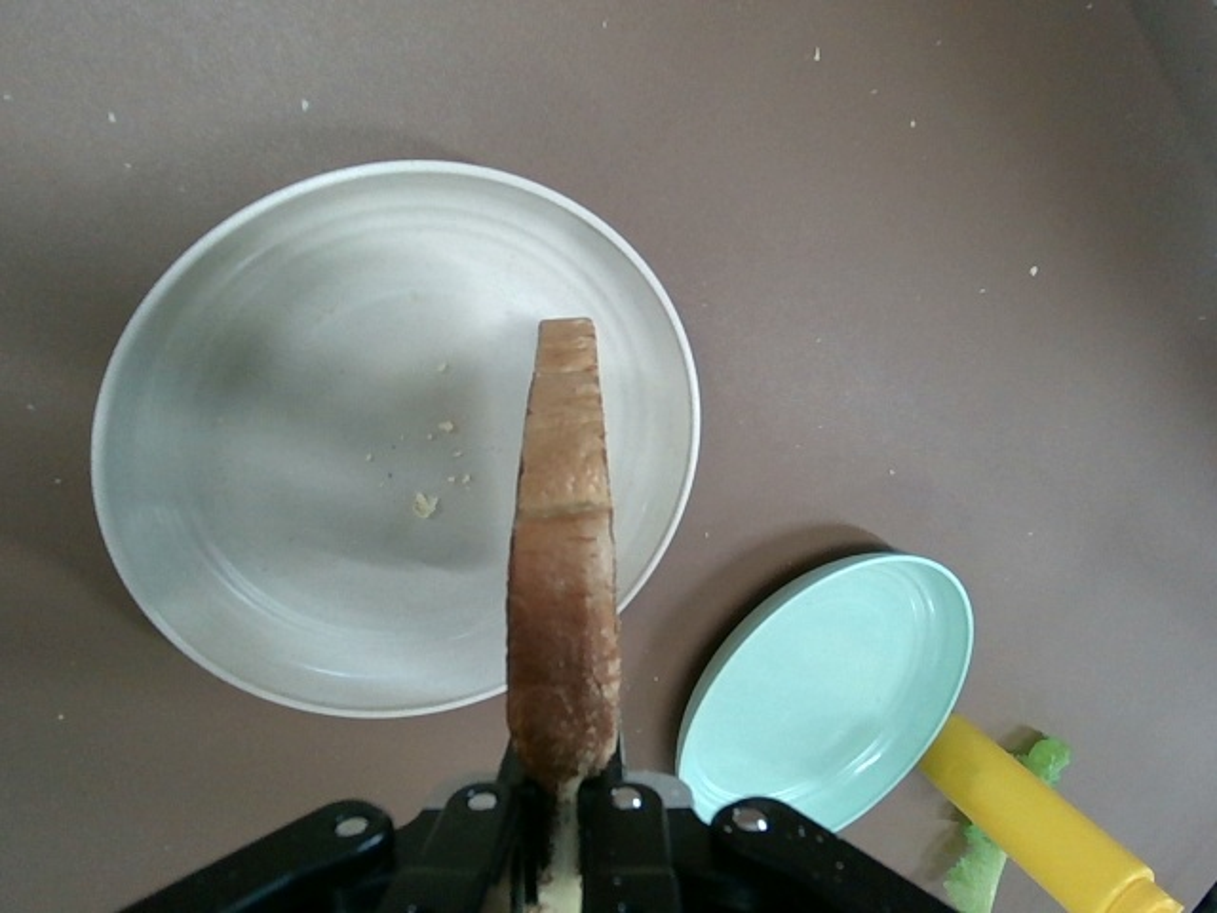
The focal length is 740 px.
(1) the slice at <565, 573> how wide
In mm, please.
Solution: 17
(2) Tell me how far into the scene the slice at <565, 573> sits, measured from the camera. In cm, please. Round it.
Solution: 12
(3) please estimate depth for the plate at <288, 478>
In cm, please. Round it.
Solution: 24
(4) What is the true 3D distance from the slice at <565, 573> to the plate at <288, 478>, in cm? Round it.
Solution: 16
